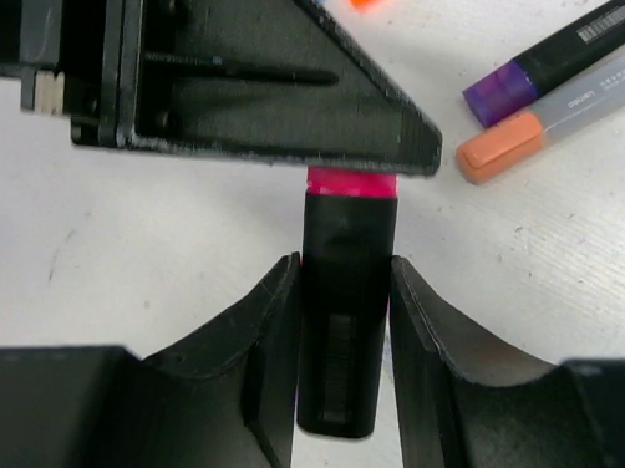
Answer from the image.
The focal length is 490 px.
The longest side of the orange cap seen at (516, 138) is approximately 4.6 cm.
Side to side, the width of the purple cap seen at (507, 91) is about 3.4 cm.
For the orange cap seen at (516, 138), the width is 2.3 cm.
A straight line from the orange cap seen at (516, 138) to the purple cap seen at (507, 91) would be 2.8 cm long.
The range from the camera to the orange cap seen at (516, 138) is 25.6 cm.
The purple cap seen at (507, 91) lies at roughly 26.5 cm from the camera.
